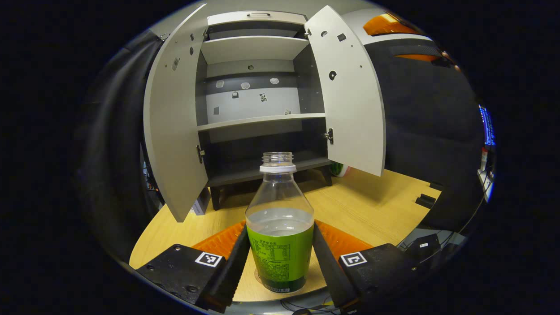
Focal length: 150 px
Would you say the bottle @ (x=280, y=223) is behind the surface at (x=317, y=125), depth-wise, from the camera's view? No.
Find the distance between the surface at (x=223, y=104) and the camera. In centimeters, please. Roughly 62.9 centimeters.
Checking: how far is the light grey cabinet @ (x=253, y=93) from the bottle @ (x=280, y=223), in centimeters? Looks like 71.3 centimeters.
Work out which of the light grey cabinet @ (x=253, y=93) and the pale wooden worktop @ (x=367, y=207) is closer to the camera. The pale wooden worktop, by the look of it.
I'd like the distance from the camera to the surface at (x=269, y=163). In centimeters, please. Maybe 12.4 centimeters.
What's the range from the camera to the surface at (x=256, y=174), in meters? It's 0.485 meters away.
